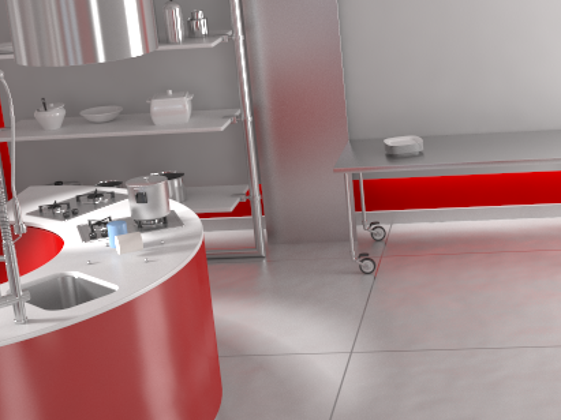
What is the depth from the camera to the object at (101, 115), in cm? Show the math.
Opposite edges: (80, 115), (122, 111)
True size across the view ≈ 27.1 cm
Size in the image = √((122 − 80)² + (115 − 111)²) = 42 px
Focal length ≈ 1210 px
Distance = focal length × true size ÷ size in the image = 1210 × 27.1 ÷ 42 = 780.7 cm
